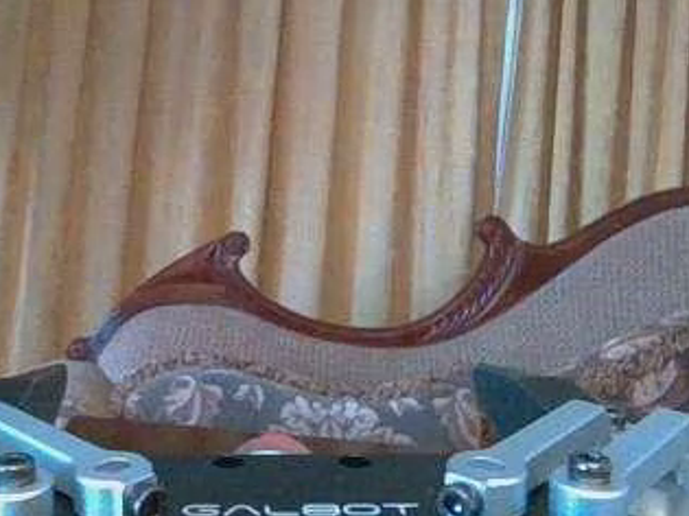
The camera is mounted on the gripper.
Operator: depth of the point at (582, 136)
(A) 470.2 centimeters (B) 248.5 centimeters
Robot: (B) 248.5 centimeters
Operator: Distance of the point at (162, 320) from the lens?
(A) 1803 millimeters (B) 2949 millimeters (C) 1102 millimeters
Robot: (A) 1803 millimeters
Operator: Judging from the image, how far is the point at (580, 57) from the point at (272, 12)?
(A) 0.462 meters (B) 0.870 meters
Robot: (B) 0.870 meters
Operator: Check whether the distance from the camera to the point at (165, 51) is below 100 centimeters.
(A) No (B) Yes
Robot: (A) No
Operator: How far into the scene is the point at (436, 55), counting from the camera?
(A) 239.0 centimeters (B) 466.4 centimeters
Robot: (A) 239.0 centimeters
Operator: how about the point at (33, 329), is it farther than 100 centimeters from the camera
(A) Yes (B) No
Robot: (A) Yes
